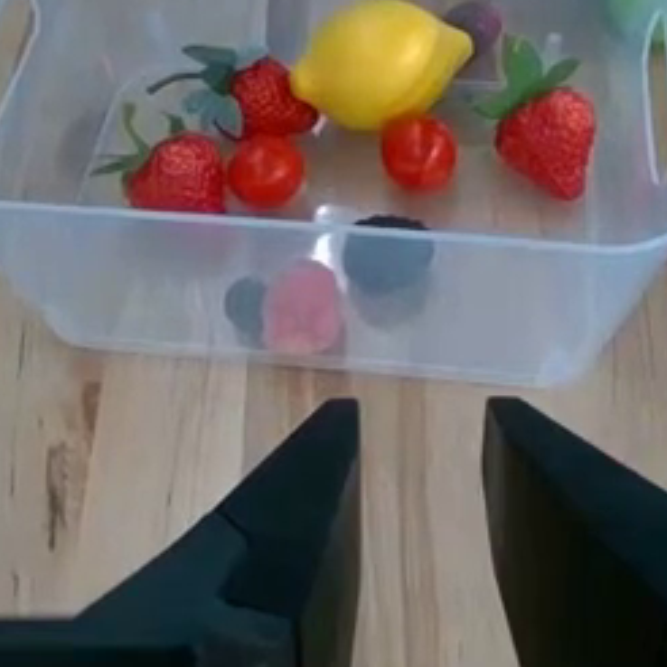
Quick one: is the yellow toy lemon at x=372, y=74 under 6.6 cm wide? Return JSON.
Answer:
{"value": true}
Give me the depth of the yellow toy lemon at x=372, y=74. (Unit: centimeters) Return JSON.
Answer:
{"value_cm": 27.7}
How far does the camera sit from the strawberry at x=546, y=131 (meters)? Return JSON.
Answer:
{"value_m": 0.282}
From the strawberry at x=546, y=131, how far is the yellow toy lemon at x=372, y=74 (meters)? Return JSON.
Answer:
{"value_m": 0.058}
